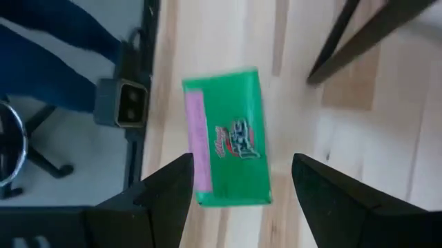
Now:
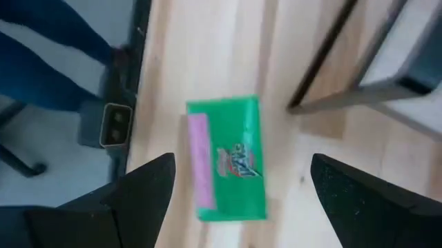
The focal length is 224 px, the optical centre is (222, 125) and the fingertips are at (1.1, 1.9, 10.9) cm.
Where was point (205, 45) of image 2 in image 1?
[217, 20]
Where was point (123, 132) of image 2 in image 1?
[138, 112]
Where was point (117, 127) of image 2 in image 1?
[132, 106]
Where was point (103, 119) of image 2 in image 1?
[117, 97]
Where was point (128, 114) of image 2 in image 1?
[142, 93]
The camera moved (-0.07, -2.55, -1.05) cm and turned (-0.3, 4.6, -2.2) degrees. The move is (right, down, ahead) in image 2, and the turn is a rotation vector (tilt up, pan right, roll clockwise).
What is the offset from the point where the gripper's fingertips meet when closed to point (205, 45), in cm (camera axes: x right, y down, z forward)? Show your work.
In image 1: (217, 20)
Lens distortion: small
With the camera's turn undone = (217, 20) rotated by (0.3, -4.6, 2.2) degrees = (203, 18)
Parallax in y = 18 - 45 = -27 px
Pixels from centre = 18 - 125 = -107 px
Depth = (focal length * move down - pixels from centre * move ahead) / parallax = (224 * (-2.55) - (-107) * (-1.05)) / (-27) = (-571.2 - 112.35) / (-27) = -683.55 / (-27) = 25.3 cm
Right of the camera = (x - centre x) * depth / focal length = (205 - 222) * 25.3 / 224 = -1.9 cm
Down from the camera = (y - centre y) * depth / focal length = (45 - 125) * 25.3 / 224 = -9.0 cm
From the fingertips = (right, down, depth) - fingertips = (-1.9, -9.0, 25.3) - (1.1, 1.9, 10.9) = (-3.0, -10.9, 14.4) cm
Between the fingers? no
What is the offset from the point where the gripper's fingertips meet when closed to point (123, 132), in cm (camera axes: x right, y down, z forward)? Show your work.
In image 1: (138, 112)
Lens distortion: small
With the camera's turn undone = (138, 112) rotated by (0.3, -4.6, 2.2) degrees = (117, 107)
Parallax in y = 107 - 132 = -25 px
Pixels from centre = 107 - 125 = -18 px
Depth = (focal length * move down - pixels from centre * move ahead) / parallax = (224 * (-2.55) - (-18) * (-1.05)) / (-25) = (-571.2 - 18.9) / (-25) = -590.1 / (-25) = 23.6 cm
Right of the camera = (x - centre x) * depth / focal length = (123 - 222) * 23.6 / 224 = -10.4 cm
Down from the camera = (y - centre y) * depth / focal length = (132 - 125) * 23.6 / 224 = 0.7 cm
From the fingertips = (right, down, depth) - fingertips = (-10.4, 0.7, 23.6) - (1.1, 1.9, 10.9) = (-11.5, -1.2, 12.7) cm
Between the fingers? no
